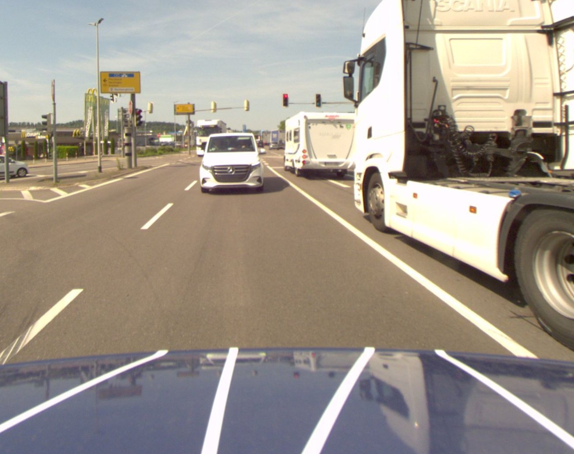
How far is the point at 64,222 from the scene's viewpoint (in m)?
8.49

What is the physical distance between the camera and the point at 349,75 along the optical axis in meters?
7.09

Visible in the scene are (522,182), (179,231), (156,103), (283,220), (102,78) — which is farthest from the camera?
(156,103)

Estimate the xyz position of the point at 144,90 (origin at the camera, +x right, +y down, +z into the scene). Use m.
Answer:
(-9.25, -8.68, 23.93)

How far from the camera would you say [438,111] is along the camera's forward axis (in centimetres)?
577

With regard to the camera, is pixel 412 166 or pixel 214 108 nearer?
pixel 412 166

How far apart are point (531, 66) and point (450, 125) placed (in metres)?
1.45

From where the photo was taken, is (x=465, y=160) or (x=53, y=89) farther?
(x=53, y=89)

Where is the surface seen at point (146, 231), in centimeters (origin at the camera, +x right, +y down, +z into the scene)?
(-272, 10, 759)

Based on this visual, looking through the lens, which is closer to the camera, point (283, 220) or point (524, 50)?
point (524, 50)

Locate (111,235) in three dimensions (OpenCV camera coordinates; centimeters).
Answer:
(-326, 17, 723)

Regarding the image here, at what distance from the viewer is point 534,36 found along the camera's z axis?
19.3 feet

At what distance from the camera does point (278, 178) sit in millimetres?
17434

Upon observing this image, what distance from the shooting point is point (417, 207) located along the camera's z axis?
5.10 meters

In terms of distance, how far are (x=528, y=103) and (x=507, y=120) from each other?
0.38 m

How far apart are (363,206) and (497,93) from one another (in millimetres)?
2729

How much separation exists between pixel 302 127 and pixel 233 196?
180 inches

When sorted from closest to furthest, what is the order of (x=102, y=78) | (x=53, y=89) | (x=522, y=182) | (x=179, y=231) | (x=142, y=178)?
(x=522, y=182) → (x=179, y=231) → (x=53, y=89) → (x=142, y=178) → (x=102, y=78)

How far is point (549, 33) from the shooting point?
589cm

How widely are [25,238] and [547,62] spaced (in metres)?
9.06

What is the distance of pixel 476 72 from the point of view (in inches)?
227

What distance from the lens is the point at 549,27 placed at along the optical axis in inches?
232

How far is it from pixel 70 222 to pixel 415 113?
726cm
